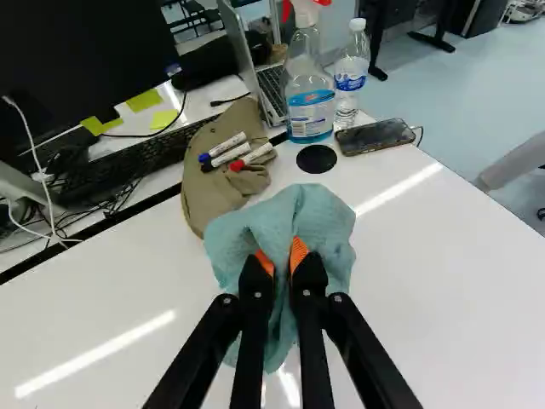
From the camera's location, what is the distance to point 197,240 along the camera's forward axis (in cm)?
38.8

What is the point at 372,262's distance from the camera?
0.32 meters

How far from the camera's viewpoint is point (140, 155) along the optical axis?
502 mm

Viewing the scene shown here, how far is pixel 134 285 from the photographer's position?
1.166ft

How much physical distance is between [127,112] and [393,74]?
2.34 meters

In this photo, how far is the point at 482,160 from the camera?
53.22 inches

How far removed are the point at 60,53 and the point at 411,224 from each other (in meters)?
0.68

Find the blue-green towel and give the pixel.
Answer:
[319, 216]

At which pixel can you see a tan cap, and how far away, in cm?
(204, 184), 43.5 cm

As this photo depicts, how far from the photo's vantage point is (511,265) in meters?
0.29

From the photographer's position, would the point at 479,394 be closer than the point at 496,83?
Yes

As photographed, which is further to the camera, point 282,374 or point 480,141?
point 480,141

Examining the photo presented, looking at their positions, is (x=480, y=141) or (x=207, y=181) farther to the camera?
(x=480, y=141)

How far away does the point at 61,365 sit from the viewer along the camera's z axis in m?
0.30

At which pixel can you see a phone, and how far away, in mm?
(374, 137), 453 mm

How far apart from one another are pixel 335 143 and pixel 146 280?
18.77 inches

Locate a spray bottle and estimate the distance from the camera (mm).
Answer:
(308, 93), 390 mm

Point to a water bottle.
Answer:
(350, 73)

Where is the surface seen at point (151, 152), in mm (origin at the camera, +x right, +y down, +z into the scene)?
(-318, -147, 501)

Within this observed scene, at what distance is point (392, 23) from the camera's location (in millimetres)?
2158

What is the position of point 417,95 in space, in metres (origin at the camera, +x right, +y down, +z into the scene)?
(1.230, -1.036, 1.788)

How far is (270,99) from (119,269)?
538mm
